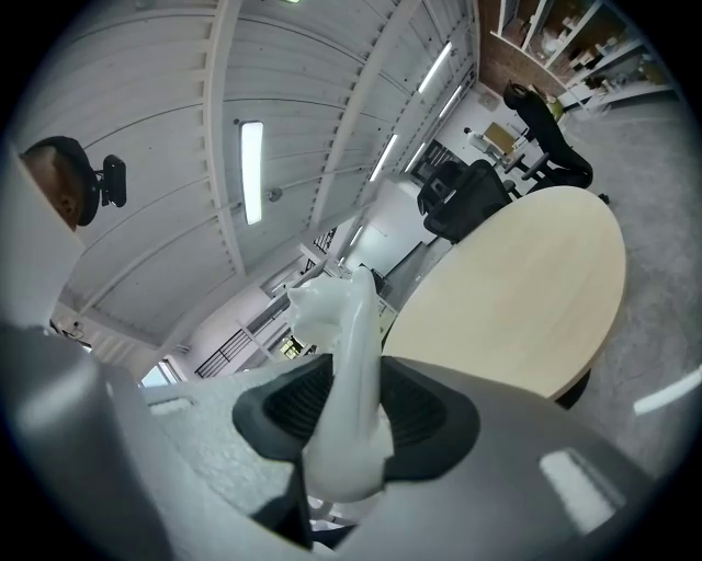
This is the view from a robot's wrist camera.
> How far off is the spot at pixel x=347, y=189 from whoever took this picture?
327.7 centimetres, roughly.
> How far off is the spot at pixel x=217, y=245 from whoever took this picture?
165.7 centimetres, roughly.
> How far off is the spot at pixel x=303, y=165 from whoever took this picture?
191.4 centimetres, roughly.
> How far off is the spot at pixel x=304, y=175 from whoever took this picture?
206.8 centimetres, roughly.
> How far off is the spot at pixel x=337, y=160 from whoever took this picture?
215.2 centimetres, roughly.
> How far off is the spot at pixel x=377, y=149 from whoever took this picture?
296.7 centimetres, roughly.
